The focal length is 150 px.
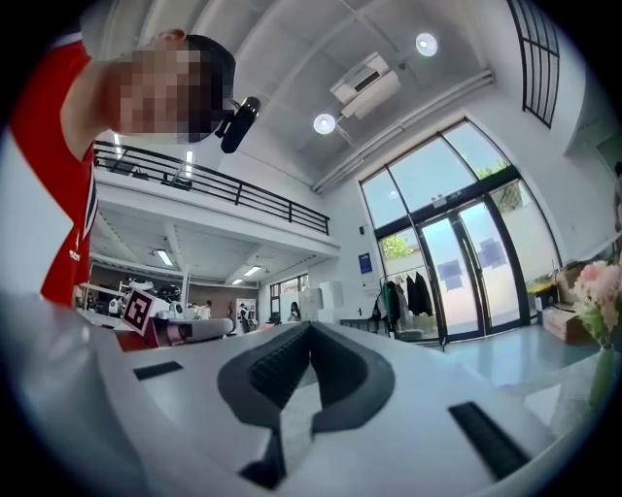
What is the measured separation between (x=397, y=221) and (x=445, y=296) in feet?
6.063

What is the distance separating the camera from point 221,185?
2.574 metres

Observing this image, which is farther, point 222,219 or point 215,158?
point 215,158

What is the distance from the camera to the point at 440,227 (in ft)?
7.716

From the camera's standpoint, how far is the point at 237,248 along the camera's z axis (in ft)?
11.035

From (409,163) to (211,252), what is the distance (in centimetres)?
567.1

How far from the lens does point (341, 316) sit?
10.643 feet

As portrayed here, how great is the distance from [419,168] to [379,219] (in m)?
1.648

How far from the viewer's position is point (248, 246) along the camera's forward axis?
333.9cm

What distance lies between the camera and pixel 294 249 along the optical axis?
10.771 ft

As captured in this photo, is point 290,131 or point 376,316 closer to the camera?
point 376,316

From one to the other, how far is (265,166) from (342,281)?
3.783m

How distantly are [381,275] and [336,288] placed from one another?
1.125m

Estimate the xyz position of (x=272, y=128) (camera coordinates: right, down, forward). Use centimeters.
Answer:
(-117.9, -355.3, 352.2)

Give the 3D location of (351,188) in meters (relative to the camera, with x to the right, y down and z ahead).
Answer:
(1.113, -1.727, 3.955)

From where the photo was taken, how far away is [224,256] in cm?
378.1

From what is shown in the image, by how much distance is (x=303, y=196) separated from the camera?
165.08 inches

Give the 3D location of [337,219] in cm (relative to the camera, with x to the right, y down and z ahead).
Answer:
(72.3, -83.2, 412.1)

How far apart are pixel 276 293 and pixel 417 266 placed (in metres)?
5.476

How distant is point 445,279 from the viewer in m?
2.146

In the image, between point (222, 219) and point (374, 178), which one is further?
point (374, 178)
